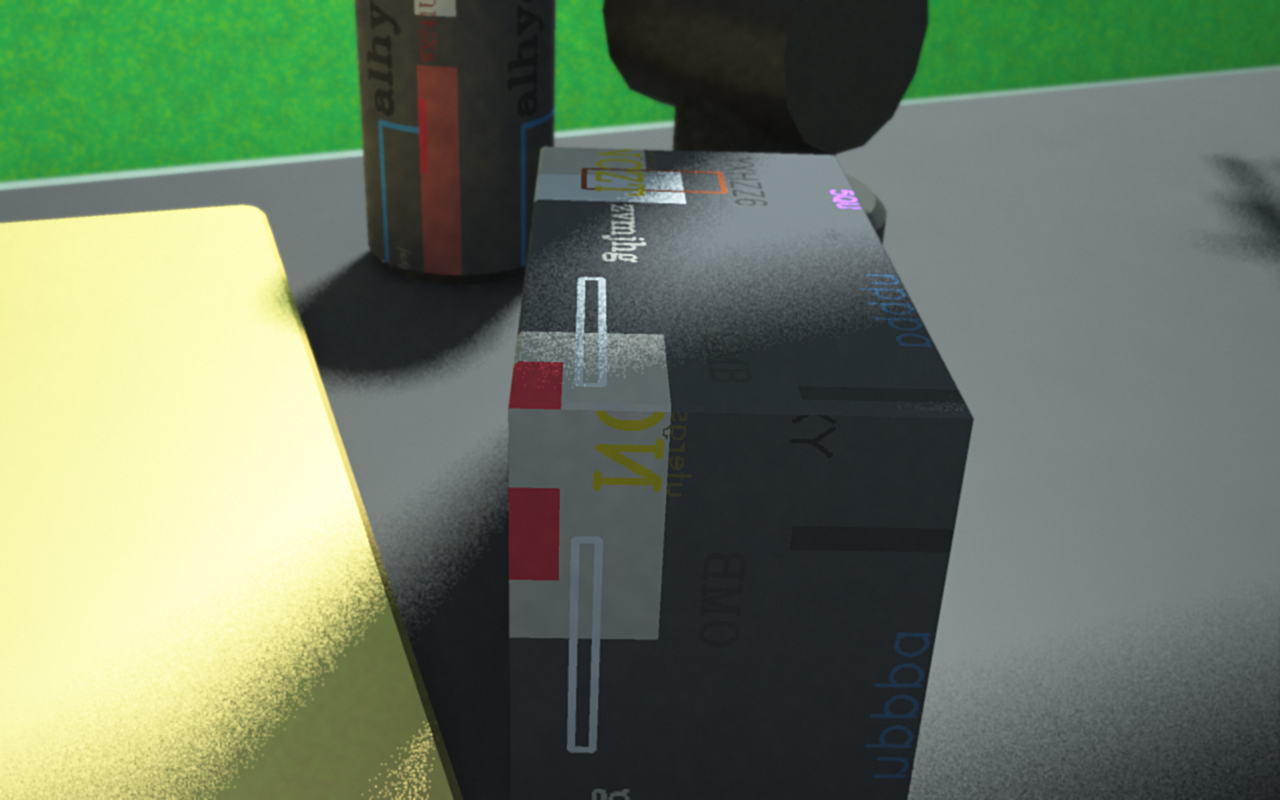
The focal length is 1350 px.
**Question:** Measure the spot at (840, 504) to the box @ (721, 486), straight line.
**Answer:** 1.9 cm

**Question:** What is the distance between the spot at (142, 224) and the spot at (23, 272), measured point to point?
**Answer:** 5.0 cm

**Question:** So how far away from us is the box @ (721, 486) in this picture?
**Answer:** 20.8 cm

**Question:** What's nearer the camera in this picture, the spot at (297, 545) or the spot at (840, 504)?
**Answer:** the spot at (840, 504)

**Question:** How far is the spot at (961, 218) from where the picture was taken?
**Answer:** 53.3 cm

**Question:** Give the depth of the spot at (451, 578) relative to the camera.
**Answer:** 30.2 cm

**Question:** Tell me the distance between the spot at (297, 545) and the spot at (24, 530).
**Answer:** 5.9 cm

**Question:** Can you tell how far the spot at (142, 224) is from the camera?
**Answer:** 45.7 cm

